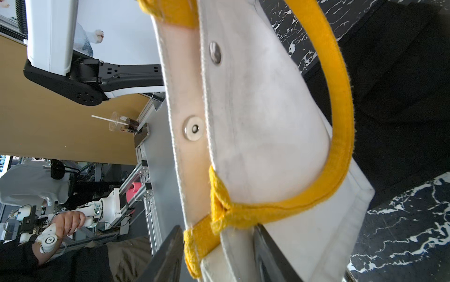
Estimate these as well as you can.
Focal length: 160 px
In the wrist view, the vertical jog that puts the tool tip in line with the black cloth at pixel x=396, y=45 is 10.7 centimeters up.
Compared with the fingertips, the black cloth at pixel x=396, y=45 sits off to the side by 30.0 centimeters right.
